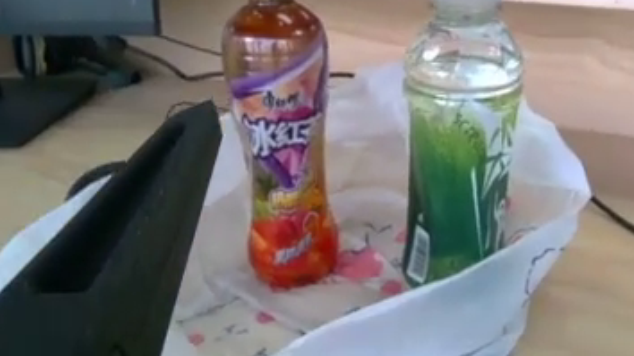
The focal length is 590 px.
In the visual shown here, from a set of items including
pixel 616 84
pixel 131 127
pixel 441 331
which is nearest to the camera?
pixel 441 331

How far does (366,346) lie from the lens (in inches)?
11.44

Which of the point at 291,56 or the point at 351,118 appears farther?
the point at 351,118

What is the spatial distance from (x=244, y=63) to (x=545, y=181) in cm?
20.0

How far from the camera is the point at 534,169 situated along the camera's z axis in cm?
36.5

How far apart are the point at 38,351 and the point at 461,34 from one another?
261 millimetres

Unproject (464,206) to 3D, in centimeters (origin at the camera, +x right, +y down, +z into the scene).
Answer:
(8.6, 1.7, 33.0)

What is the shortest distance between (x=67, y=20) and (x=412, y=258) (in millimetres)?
478

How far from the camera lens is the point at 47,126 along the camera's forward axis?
0.706 meters

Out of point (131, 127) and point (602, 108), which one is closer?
point (602, 108)

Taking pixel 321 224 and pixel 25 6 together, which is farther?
pixel 25 6

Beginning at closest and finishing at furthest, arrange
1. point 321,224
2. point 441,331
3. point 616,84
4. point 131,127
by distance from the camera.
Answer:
point 441,331
point 321,224
point 616,84
point 131,127

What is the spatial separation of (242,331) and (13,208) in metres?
0.290

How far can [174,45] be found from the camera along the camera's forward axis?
32.59 inches

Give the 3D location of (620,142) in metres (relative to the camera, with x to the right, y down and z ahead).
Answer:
(0.316, -0.036, 0.567)

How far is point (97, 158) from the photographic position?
2.102ft

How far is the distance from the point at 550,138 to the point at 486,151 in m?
0.079

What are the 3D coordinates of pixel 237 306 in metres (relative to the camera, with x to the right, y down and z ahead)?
(-0.050, 0.085, 0.408)

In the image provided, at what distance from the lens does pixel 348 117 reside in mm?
464

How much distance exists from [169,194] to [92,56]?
2.675ft

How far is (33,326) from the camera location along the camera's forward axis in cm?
7.6

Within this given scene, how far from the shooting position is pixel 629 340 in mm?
341

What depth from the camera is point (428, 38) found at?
30.2cm
